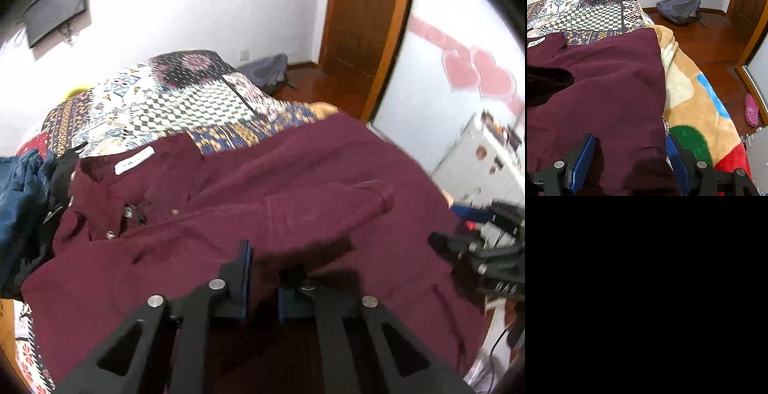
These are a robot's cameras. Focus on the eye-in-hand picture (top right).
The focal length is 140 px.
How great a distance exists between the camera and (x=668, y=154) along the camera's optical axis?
103mm

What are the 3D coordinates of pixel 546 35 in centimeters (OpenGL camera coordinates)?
(-27.1, 17.7, -28.4)

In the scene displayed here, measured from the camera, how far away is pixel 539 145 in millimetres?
104

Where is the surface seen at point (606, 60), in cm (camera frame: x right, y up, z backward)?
(-5.7, 5.3, -19.0)

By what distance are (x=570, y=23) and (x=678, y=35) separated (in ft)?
3.297

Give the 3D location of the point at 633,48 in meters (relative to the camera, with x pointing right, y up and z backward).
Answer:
(-0.019, 0.072, -0.195)

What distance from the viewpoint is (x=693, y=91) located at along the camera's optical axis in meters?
0.213

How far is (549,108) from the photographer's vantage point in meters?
0.124

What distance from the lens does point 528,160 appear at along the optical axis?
95 mm

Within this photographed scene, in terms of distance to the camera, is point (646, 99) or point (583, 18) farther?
point (583, 18)

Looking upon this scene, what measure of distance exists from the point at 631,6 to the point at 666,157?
21.92 inches

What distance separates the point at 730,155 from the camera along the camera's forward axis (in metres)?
0.145

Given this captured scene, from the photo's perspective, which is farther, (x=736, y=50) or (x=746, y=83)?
(x=736, y=50)

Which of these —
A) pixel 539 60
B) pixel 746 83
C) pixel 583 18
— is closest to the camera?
pixel 539 60

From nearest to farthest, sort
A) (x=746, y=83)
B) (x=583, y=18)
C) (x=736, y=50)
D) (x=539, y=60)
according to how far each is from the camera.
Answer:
(x=539, y=60)
(x=583, y=18)
(x=746, y=83)
(x=736, y=50)

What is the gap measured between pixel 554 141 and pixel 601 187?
0.212 feet

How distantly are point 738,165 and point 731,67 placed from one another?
3.623ft

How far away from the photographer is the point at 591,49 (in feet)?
0.701

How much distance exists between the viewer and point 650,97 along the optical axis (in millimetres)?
134

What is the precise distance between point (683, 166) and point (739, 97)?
101.1 centimetres

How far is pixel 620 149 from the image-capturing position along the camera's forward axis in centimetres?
10.5

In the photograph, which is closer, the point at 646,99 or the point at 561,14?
the point at 646,99
